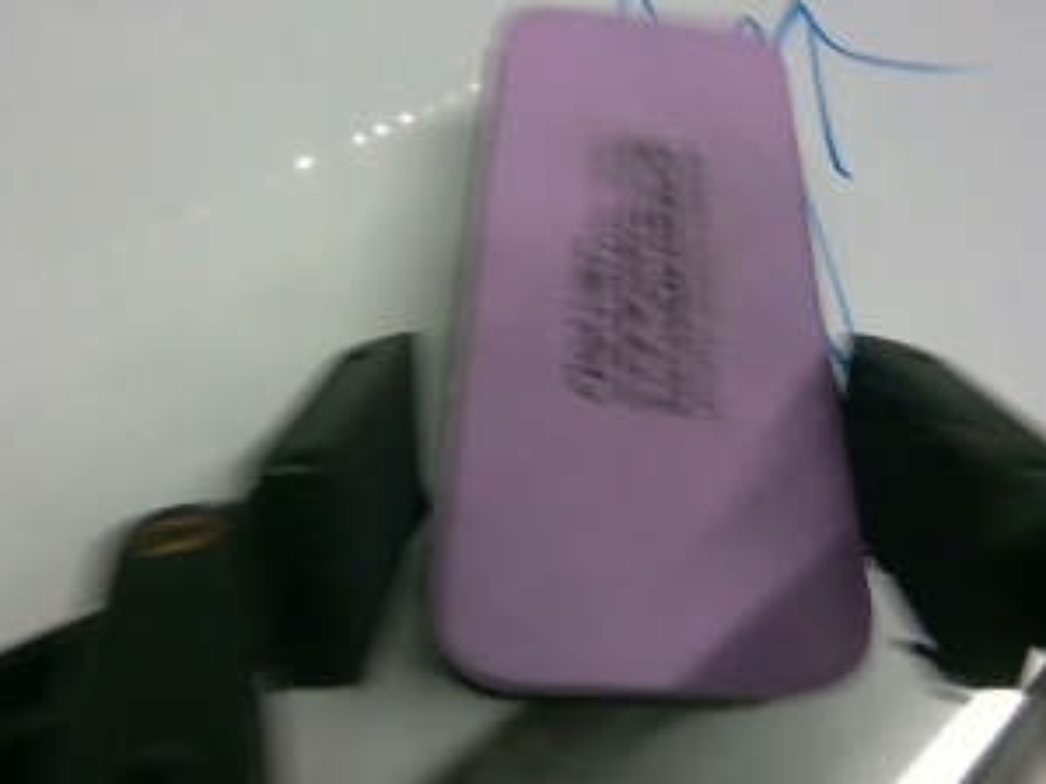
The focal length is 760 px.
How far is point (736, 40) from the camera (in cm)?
12.4
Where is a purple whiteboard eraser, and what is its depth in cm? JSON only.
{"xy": [648, 554], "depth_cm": 8.1}
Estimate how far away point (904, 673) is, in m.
0.113
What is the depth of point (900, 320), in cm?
14.4
